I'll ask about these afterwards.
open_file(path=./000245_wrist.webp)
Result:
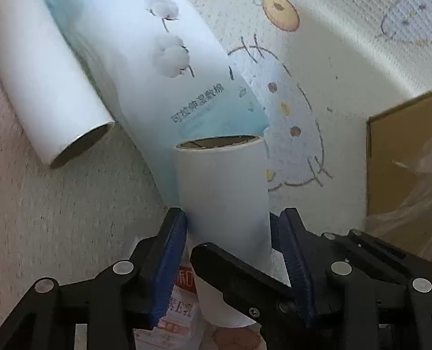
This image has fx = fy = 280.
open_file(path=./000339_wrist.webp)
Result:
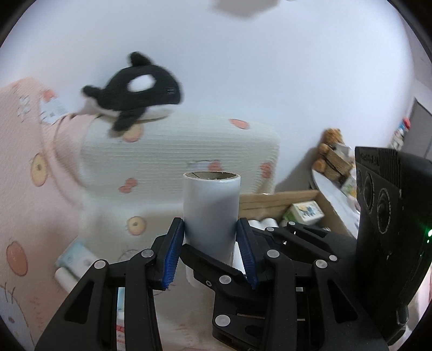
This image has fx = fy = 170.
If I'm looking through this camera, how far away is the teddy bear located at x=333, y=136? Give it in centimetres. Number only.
65.2
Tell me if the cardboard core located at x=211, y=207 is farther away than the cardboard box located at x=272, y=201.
No
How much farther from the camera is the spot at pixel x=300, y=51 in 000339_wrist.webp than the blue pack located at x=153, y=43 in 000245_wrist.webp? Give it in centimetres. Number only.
24.7
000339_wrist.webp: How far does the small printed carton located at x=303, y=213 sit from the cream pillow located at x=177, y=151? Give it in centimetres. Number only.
30.4
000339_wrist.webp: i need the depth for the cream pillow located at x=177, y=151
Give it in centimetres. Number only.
36.0
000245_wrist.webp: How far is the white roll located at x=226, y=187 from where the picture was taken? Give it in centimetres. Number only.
11.2
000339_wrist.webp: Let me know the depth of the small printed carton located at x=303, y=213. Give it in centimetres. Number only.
30.8
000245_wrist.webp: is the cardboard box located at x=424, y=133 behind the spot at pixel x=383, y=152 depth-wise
No
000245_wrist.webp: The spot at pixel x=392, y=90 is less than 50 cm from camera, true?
Yes
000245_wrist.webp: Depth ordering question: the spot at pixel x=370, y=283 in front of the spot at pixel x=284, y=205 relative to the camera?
Yes
